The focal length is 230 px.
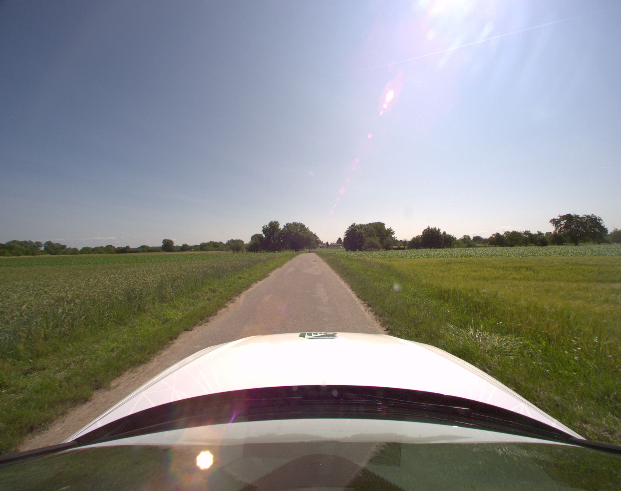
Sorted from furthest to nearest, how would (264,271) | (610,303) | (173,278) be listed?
(264,271), (173,278), (610,303)

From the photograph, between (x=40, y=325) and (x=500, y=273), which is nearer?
(x=40, y=325)

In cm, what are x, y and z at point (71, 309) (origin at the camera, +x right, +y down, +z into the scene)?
(-494, 130, 471)

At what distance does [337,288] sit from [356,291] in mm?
1021

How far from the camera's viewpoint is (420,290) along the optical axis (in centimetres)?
642

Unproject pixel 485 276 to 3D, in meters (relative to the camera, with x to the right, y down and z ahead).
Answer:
(7.85, 1.46, 10.66)

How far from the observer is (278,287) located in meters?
8.89

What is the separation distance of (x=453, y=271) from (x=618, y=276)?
721 cm

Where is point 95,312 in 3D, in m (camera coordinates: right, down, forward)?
(-4.80, 1.47, 5.09)

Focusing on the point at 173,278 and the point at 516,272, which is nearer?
the point at 173,278

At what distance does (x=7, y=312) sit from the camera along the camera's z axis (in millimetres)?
4362

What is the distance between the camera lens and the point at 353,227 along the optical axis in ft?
261

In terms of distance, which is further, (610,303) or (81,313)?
(610,303)

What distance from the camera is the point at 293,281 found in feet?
33.1

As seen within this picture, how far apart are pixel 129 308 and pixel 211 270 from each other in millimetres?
6745

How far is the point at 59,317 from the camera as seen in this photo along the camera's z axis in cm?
454

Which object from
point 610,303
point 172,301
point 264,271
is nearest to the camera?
point 610,303

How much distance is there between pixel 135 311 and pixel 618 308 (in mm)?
10180

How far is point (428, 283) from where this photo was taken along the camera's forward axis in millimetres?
6581

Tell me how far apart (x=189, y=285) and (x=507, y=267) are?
16.4 metres

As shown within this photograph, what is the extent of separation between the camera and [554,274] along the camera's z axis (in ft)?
36.7

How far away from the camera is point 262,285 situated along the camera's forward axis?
9454 mm

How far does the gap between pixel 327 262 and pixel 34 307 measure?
57.8 feet
